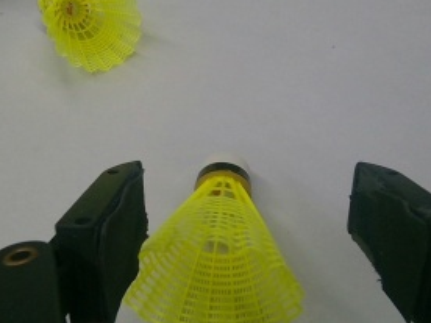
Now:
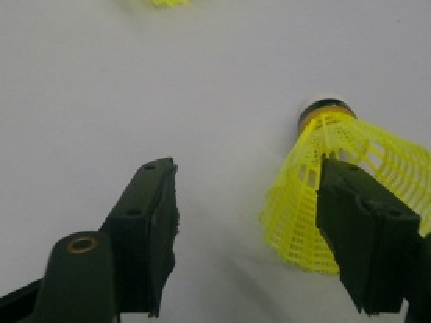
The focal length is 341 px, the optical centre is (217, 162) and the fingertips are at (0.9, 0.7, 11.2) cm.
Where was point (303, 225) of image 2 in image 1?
[196, 294]
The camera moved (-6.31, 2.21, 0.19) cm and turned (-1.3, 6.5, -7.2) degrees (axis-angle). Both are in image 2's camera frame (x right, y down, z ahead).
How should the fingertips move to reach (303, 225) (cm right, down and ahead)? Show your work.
In image 1: (196, 294)
Lens distortion: small
Without the rotation = (196, 294) rotated by (1.3, -6.5, 7.2) degrees = (141, 281)
Parallax in x = 141 − 303 = -162 px
Pixels from centre = 141 − 217 = -76 px
Depth = (focal length × move right − pixels from centre × move ahead) / parallax = (341 × (-6.31) − (-76) × 0.19) / (-162) = (-2151.71 − (-14.44)) / (-162) = -2137.27 / (-162) = 13.2 cm
Right of the camera = (x − centre x) × depth / focal length = (303 − 217) × 13.2 / 341 = 3.3 cm
Down from the camera = (y − centre y) × depth / focal length = (225 − 162) × 13.2 / 341 = 2.4 cm
From the fingertips = (right, down, depth) − fingertips = (3.3, 2.4, 13.2) − (0.9, 0.7, 11.2) = (2.4, 1.7, 2.0) cm
If I closed now, would that point be between the fingertips? no
